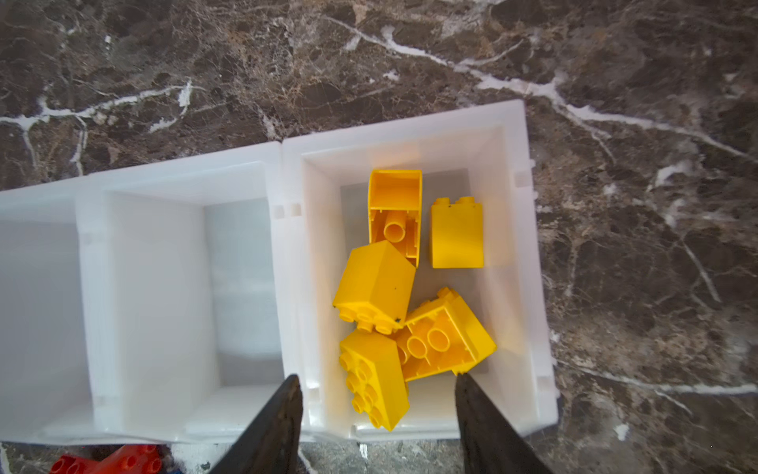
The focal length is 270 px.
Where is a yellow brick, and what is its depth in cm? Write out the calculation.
Pixel: (456, 229)
Edge pixels: (455, 203), (457, 267)
Apparent span = sqrt((457 - 455)^2 + (267 - 203)^2) = 64 px
Physical span ≈ 3.8 cm
Depth = focal length * physical span / apparent span = 270 * 3.8 / 64 = 16.0 cm
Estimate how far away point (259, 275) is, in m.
0.222
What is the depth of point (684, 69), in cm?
18.5
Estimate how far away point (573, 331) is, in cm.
19.4
